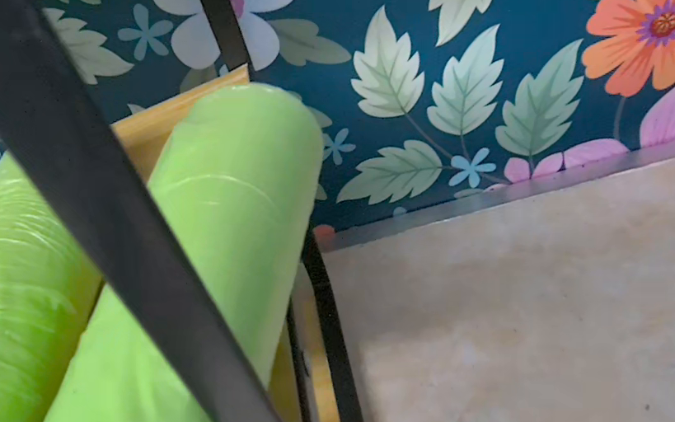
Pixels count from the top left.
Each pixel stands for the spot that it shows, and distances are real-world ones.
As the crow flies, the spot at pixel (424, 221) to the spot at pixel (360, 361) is 12.4 cm.
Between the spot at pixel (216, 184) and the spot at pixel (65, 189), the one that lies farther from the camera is the spot at pixel (216, 184).
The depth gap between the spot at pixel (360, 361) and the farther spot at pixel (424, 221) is 8.1 cm.
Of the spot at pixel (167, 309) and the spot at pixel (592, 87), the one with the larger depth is the spot at pixel (592, 87).
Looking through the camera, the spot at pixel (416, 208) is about 46.1 cm away.
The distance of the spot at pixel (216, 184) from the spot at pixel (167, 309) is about 6.8 cm.
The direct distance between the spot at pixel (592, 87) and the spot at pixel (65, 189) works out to 40.6 cm.
